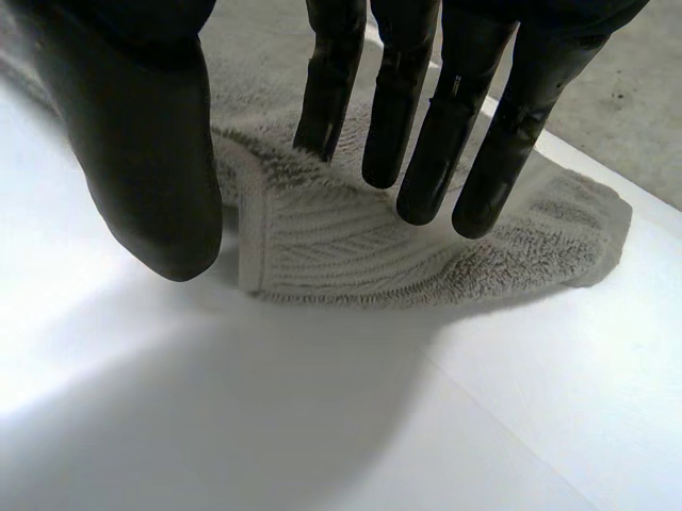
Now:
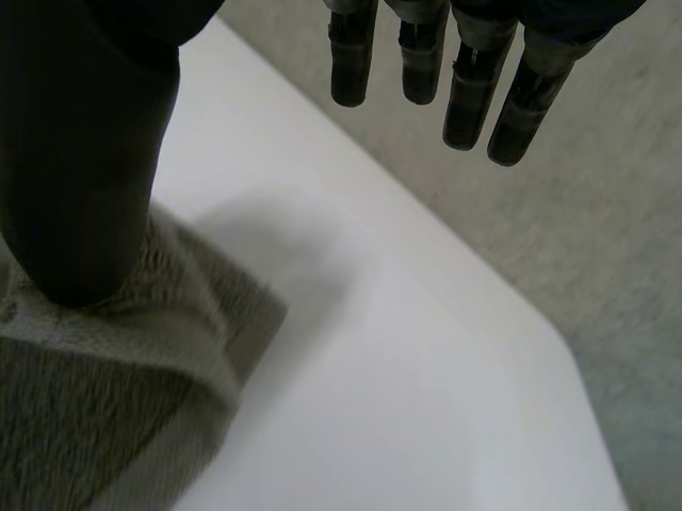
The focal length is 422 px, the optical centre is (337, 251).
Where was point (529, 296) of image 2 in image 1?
out of view
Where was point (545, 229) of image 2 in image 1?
out of view
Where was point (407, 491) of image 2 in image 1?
out of view
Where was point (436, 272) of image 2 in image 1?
out of view
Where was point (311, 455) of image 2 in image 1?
out of view
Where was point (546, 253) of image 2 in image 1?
out of view
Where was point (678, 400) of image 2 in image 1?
out of view
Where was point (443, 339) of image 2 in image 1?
out of view
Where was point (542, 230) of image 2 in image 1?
out of view
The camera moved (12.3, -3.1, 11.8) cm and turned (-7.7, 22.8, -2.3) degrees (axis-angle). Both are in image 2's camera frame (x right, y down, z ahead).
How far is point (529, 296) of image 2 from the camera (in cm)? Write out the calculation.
Same point in image 1: out of view, so can't triangulate
Depth ≈ 53.6 cm
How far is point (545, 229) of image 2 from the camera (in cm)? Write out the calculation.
Same point in image 1: out of view, so can't triangulate
Depth ≈ 49.8 cm
